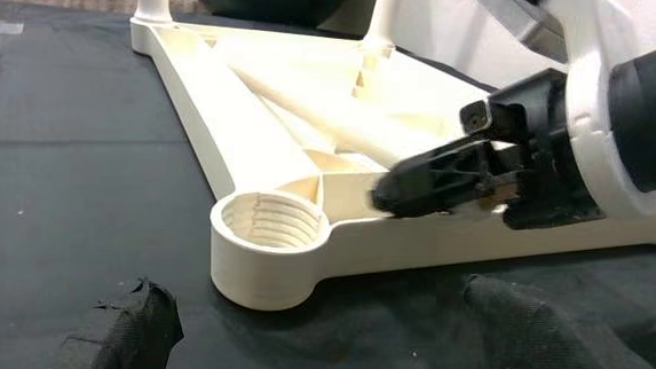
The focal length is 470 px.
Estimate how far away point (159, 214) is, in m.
0.268
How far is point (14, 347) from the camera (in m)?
0.173
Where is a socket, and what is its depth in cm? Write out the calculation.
Pixel: (268, 225)
Edge pixels: (220, 215), (327, 227)
Apparent span = sqrt((327 - 220)^2 + (227 - 215)^2) = 108 px
Actual span ≈ 5.1 cm
Distance = focal length * actual span / apparent span = 470 * 5.1 / 108 = 22.2 cm
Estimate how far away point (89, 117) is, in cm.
36.5
